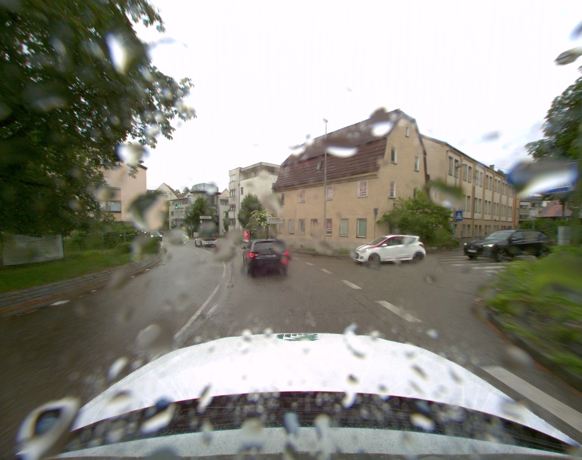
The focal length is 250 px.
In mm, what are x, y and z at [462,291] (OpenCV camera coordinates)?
(4524, 1589, 6572)

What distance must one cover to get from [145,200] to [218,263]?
72.0ft

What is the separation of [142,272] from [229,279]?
6.03 metres

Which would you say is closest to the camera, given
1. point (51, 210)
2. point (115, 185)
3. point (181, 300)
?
point (181, 300)

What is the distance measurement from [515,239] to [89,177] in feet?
75.4

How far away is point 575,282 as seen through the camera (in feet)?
12.4

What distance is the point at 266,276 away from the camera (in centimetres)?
978

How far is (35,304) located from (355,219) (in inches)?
736

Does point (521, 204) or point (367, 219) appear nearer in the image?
point (367, 219)

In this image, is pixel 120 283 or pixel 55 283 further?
pixel 120 283

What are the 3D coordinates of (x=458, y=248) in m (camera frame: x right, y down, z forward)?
(12.76, 1.41, 19.01)

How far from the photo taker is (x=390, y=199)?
20180 mm

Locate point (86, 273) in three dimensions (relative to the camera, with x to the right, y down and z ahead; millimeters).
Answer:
(-7248, 1549, 9057)

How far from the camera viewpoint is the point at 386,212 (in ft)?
64.4

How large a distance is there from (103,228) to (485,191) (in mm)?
44271

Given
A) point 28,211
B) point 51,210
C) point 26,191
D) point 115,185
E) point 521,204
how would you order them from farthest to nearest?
1. point 521,204
2. point 115,185
3. point 28,211
4. point 51,210
5. point 26,191

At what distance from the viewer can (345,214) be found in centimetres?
2146

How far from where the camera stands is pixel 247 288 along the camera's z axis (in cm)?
777

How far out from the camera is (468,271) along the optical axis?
10.1 metres

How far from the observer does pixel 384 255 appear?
13.1 meters

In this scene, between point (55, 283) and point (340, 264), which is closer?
point (55, 283)

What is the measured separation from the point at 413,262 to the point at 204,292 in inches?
419

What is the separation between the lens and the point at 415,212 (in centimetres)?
1994
